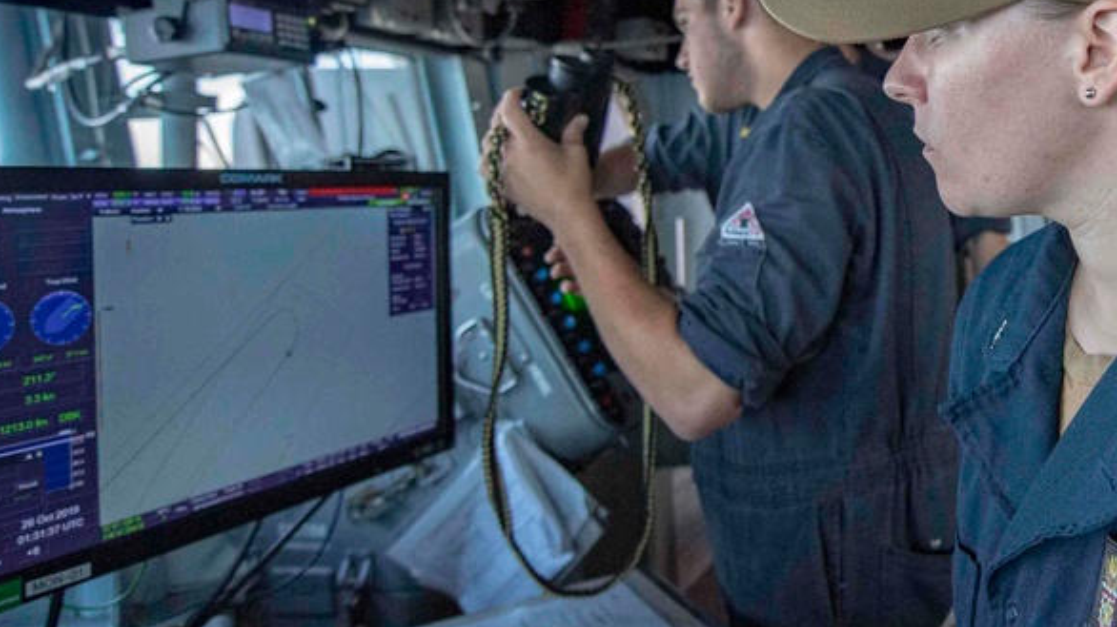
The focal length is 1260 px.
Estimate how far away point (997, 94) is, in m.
0.736
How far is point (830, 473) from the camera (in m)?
1.246
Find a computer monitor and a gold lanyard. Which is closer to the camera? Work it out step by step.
Computer monitor: pixel (126, 366), depth ≈ 90.6 cm
Gold lanyard: pixel (502, 347), depth ≈ 117.4 cm
Depths: 90.6 < 117.4
Answer: computer monitor
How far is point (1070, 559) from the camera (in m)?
0.725
